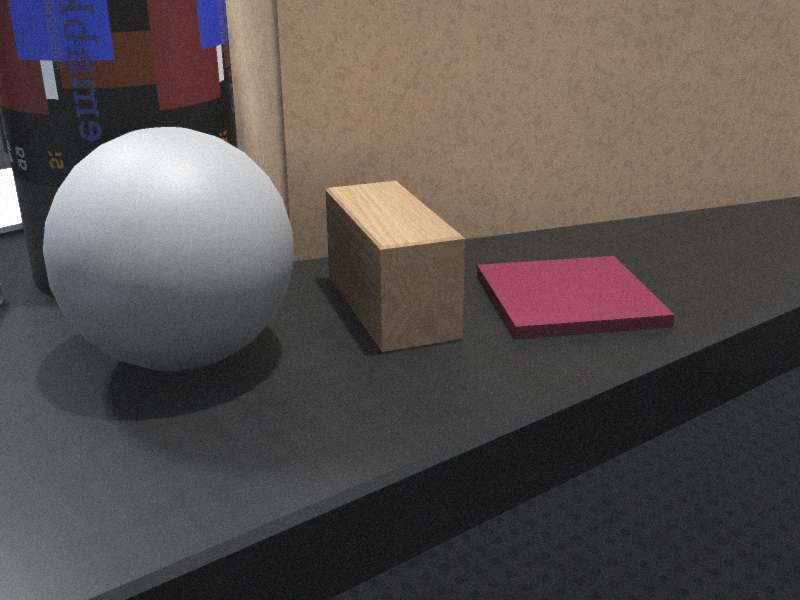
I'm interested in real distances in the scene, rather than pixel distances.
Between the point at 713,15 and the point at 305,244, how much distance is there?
182mm

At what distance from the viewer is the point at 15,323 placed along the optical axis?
0.28 meters

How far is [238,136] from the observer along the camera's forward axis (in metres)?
0.41

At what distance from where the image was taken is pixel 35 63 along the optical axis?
10.30 inches

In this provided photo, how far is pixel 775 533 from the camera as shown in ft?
4.03

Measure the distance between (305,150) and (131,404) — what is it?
118 millimetres

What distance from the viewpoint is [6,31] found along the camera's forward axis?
0.26m

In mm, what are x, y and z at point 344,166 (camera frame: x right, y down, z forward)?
(-20, -48, 319)

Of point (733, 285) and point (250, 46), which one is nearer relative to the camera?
point (733, 285)

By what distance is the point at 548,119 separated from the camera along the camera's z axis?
339 mm

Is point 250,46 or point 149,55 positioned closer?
point 149,55

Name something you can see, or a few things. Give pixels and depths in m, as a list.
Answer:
- ball (168, 248): 0.212 m

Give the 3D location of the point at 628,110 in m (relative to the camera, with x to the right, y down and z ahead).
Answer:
(0.090, -0.075, 0.349)

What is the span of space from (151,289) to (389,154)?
0.437ft

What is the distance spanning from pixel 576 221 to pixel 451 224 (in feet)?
0.18

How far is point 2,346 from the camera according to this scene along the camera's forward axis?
0.871ft

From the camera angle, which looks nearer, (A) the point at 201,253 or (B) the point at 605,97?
(A) the point at 201,253

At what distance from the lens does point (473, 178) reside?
0.34m
